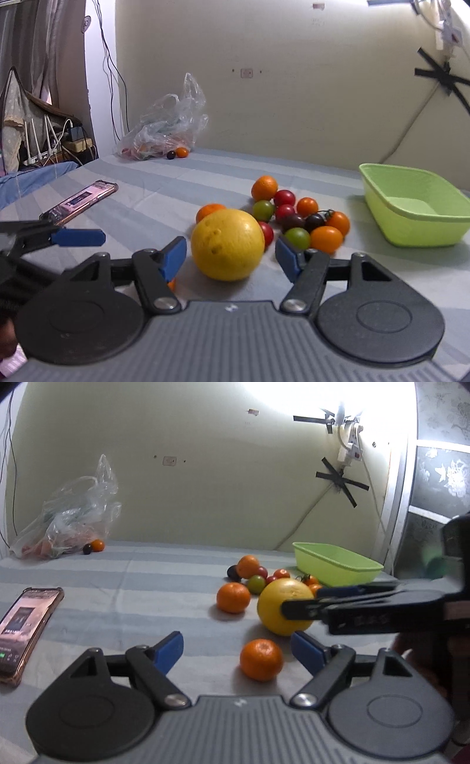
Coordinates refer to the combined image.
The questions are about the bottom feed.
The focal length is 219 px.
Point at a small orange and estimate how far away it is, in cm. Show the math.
Position in the image: (261, 659)
Opposite edges: (239, 660), (283, 660)
Size in the image = 283 − 239 = 44 px
True size ≈ 3.7 cm
Distance = focal length × true size / size in the image = 219 × 3.7 / 44 = 18.4 cm
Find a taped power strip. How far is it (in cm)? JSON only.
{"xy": [350, 446], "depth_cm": 47.4}
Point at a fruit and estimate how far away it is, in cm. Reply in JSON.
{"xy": [277, 604], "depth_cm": 21.4}
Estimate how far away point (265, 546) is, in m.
0.626
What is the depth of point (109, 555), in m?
0.387
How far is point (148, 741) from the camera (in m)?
0.040
